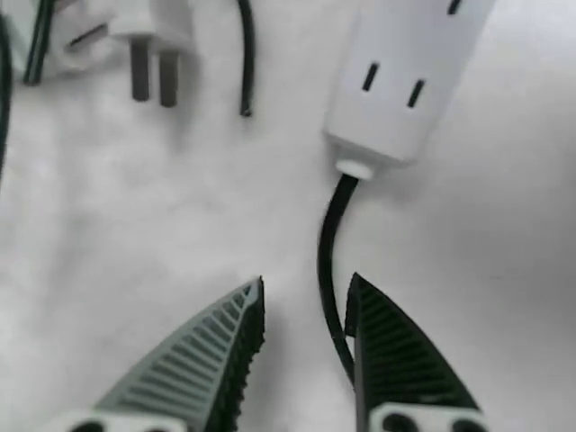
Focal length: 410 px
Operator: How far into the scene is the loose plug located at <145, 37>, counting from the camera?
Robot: 0.099 m
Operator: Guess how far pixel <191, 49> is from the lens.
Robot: 0.111 m
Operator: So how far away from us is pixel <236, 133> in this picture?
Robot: 0.117 m
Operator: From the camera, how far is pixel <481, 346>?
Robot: 0.129 m
